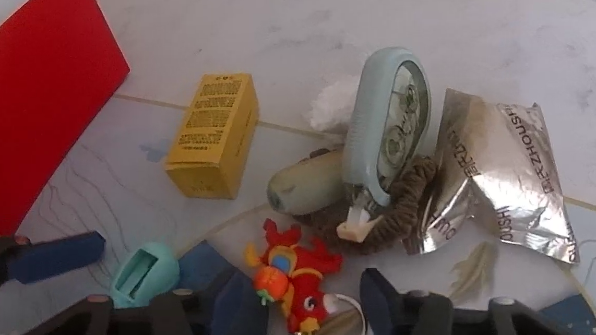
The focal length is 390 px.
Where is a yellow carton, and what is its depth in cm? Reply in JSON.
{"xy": [213, 138], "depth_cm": 19.4}
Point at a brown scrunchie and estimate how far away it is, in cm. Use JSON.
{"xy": [406, 216], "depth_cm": 16.3}
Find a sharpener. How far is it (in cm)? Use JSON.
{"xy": [145, 274], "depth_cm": 16.6}
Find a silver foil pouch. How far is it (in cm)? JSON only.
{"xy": [505, 169], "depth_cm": 15.2}
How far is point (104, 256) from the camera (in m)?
0.20
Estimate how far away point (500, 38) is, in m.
0.27
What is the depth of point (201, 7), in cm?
35.3
